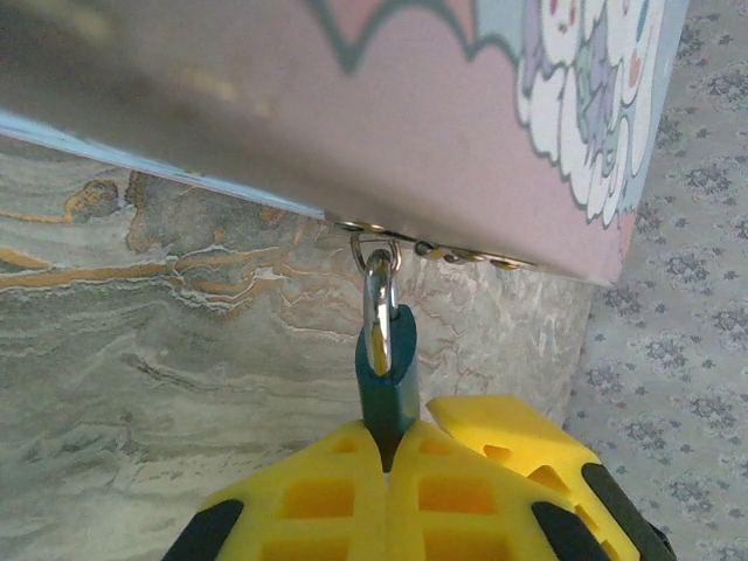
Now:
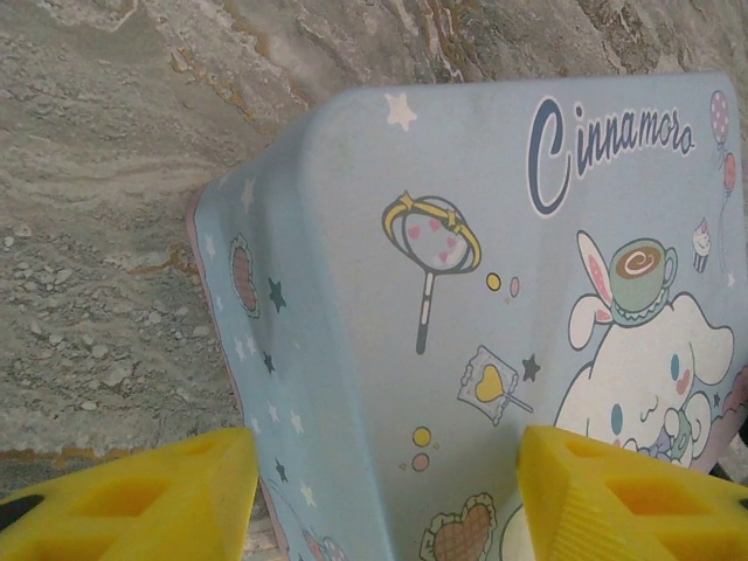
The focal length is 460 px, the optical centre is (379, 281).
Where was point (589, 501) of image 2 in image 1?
on the gripper
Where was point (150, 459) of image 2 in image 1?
on the gripper
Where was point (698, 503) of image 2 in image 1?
on the gripper
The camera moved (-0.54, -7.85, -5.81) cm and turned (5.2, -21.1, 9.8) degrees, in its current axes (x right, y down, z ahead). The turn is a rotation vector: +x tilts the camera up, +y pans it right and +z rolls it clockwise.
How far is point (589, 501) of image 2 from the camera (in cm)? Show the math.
In image 1: it moves with the camera, so can't triangulate
Depth by eye: about 6.3 cm
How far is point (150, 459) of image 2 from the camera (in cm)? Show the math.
In image 1: it moves with the camera, so can't triangulate
Depth by eye: about 7.5 cm
